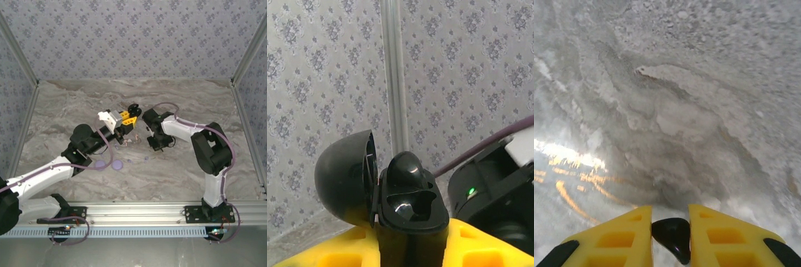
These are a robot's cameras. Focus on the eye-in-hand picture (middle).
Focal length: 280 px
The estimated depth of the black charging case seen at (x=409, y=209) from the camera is 8 centimeters.
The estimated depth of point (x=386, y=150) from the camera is 89 centimeters.
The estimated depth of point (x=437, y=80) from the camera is 78 centimeters.
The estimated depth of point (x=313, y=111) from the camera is 66 centimeters.
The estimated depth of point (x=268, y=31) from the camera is 55 centimeters.
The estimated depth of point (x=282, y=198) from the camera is 62 centimeters.
